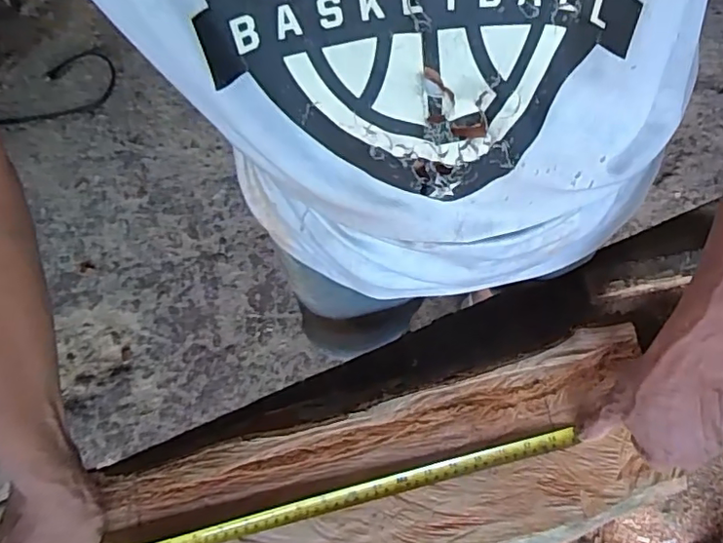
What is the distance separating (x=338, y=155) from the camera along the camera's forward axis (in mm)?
311

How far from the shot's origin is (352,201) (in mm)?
333

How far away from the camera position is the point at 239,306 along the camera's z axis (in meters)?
1.434

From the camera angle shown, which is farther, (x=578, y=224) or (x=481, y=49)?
(x=578, y=224)

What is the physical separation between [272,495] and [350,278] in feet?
0.773

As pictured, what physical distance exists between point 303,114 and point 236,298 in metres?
1.191

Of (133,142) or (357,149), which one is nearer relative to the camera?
(357,149)

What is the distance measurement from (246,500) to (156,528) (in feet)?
0.289

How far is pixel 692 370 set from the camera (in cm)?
39.1

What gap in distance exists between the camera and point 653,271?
2.037ft

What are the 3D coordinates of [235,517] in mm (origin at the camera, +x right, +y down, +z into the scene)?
(-116, 238, 581)

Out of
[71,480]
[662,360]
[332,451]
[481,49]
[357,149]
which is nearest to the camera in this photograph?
[481,49]

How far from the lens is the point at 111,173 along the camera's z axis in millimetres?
1639

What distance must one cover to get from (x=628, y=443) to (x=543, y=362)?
113 mm

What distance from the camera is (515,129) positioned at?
0.292m

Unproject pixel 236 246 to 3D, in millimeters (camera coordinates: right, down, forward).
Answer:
(-298, -64, 1497)

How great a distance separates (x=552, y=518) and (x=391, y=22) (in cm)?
45.8

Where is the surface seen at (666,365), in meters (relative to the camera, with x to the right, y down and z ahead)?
(0.234, 0.072, 0.397)

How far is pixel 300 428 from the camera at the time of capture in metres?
0.597

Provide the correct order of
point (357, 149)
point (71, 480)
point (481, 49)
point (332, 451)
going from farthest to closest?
point (332, 451) > point (71, 480) > point (357, 149) > point (481, 49)

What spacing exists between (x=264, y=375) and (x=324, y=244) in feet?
3.083

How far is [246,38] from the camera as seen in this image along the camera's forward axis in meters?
0.259
